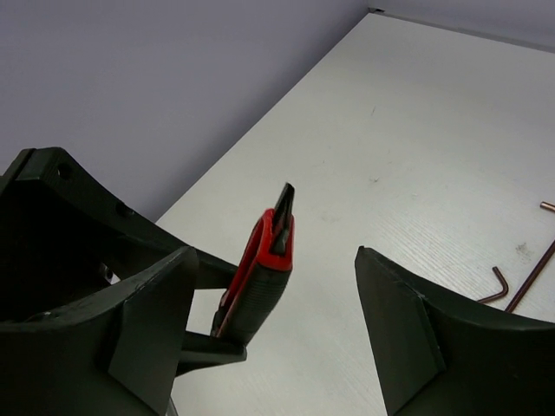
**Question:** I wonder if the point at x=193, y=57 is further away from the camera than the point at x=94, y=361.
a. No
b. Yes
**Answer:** b

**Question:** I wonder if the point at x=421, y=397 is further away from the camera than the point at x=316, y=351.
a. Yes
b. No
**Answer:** b

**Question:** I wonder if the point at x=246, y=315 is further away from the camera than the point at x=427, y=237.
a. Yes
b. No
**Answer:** b

